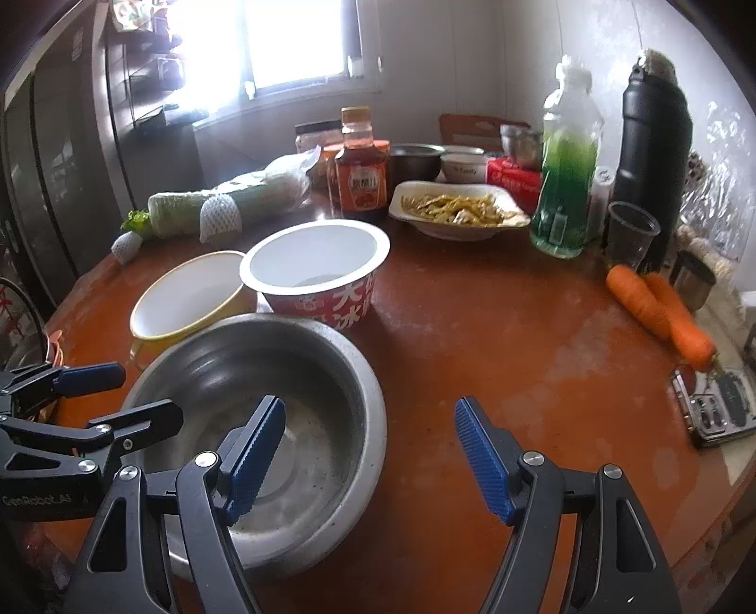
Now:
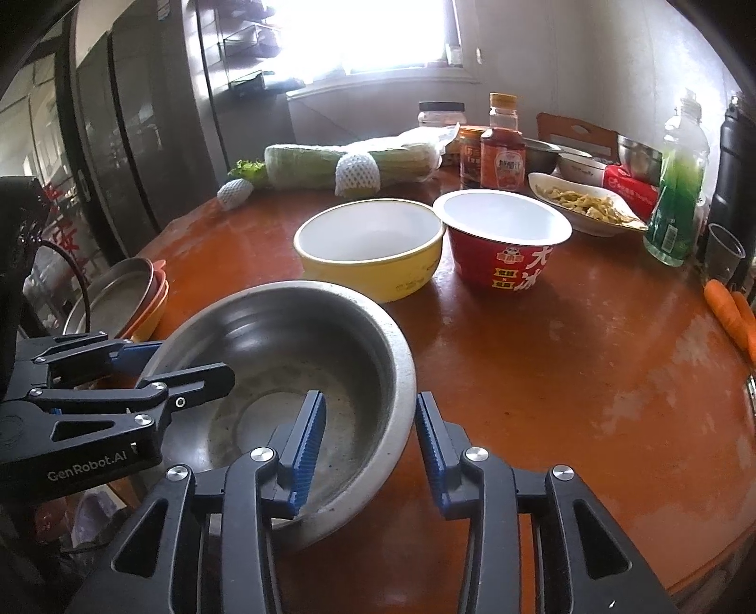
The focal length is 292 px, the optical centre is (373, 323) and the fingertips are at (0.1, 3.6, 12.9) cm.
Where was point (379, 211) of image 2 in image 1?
[208, 267]
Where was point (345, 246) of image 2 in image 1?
[176, 311]
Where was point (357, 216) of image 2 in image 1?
[194, 274]
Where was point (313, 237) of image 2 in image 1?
[154, 305]
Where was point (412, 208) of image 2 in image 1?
[234, 259]
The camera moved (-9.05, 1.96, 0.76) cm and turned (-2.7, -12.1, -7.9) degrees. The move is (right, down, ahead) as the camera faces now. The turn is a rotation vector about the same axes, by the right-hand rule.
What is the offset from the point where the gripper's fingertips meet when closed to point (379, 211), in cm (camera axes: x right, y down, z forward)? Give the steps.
In image 1: (208, 267)
Lens distortion: too large to triangulate
Estimated depth ≈ 24.5 cm
Right of the camera ≈ 0.5 cm
Down from the camera ≈ -9.8 cm
Offset = (right, down, depth) - fingertips = (0.5, -9.8, 24.5) - (0.1, 3.6, 12.9) = (0.4, -13.4, 11.6) cm
Between the fingers? no
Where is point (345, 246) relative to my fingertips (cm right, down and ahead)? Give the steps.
In image 1: (176, 311)
Lens distortion: too large to triangulate
Estimated depth ≈ 24.8 cm
Right of the camera ≈ -2.5 cm
Down from the camera ≈ -6.7 cm
Offset = (right, down, depth) - fingertips = (-2.5, -6.7, 24.8) - (0.1, 3.6, 12.9) = (-2.6, -10.3, 11.9) cm
Between the fingers? no
